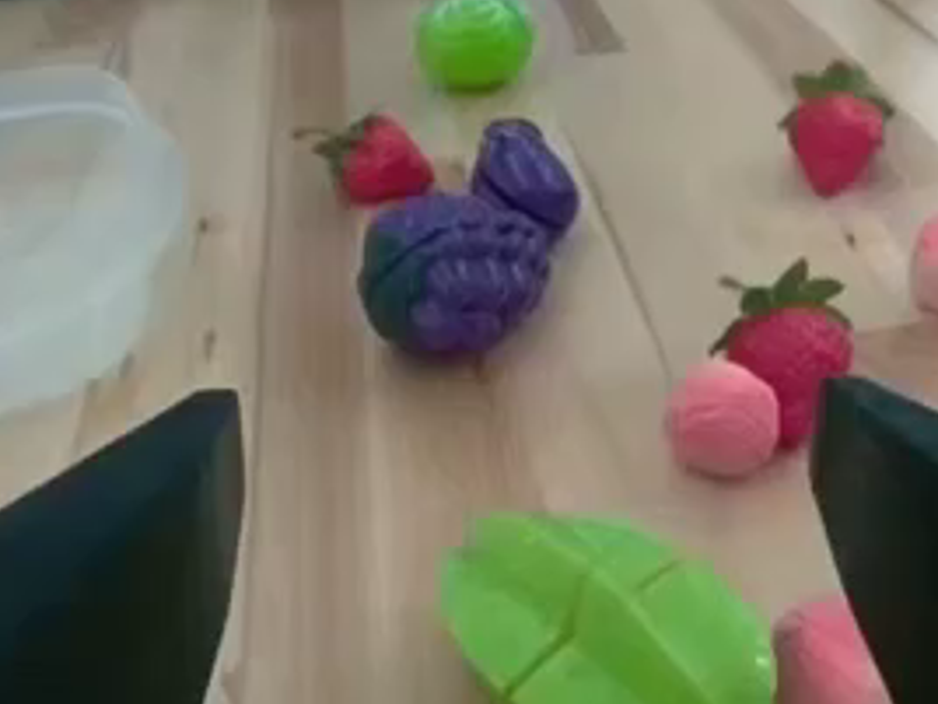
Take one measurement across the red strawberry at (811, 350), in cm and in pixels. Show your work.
Actual span ~ 3.0 cm
Edges: (747, 369), (851, 339)
Span in pixels = sqrt((851 - 747)**2 + (369 - 339)**2) = 108 px
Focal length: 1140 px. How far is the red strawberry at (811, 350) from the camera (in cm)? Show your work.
Distance from the camera = focal length * actual span / span in pixels = 1140 * 3.0 / 108 = 31.7 cm
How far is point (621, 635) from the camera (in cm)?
21.0
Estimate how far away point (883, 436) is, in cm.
9.1
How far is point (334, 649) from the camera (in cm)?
26.3
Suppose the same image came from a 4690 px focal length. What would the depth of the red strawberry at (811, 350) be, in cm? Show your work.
Distance from the camera = focal length * actual span / span in pixels = 4690 * 3.0 / 108 = 130.3 cm
